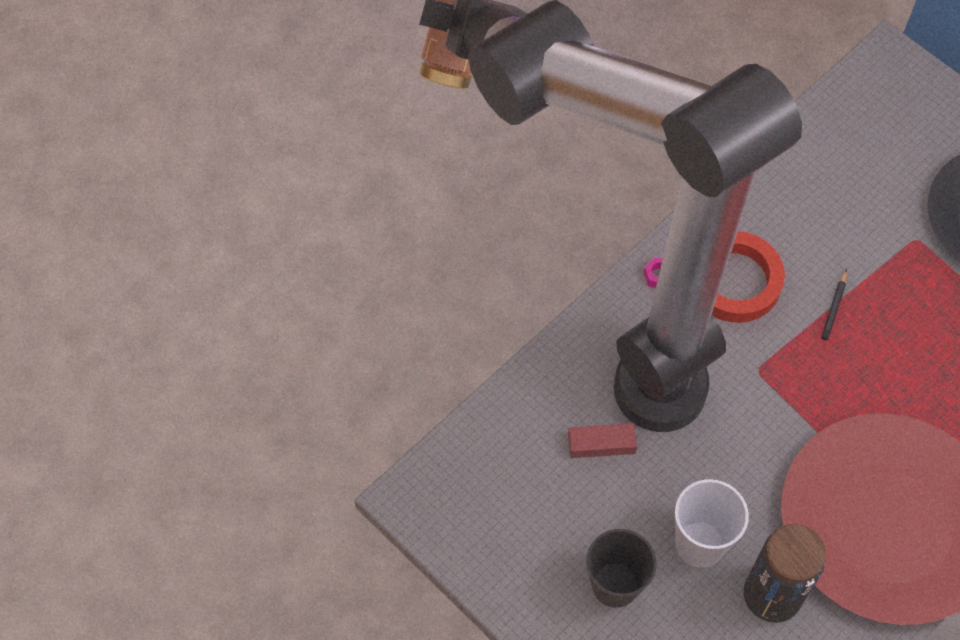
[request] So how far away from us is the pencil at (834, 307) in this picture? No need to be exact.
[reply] approx. 1.9 m
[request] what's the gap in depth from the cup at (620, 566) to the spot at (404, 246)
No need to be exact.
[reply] approx. 1.2 m
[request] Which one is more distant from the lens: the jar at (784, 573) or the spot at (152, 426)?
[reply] the spot at (152, 426)
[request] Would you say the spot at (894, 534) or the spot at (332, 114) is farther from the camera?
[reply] the spot at (332, 114)
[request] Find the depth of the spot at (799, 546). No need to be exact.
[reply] approx. 1.6 m
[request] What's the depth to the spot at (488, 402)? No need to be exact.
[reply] approx. 1.9 m
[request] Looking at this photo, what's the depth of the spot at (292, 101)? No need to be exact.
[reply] approx. 3.1 m
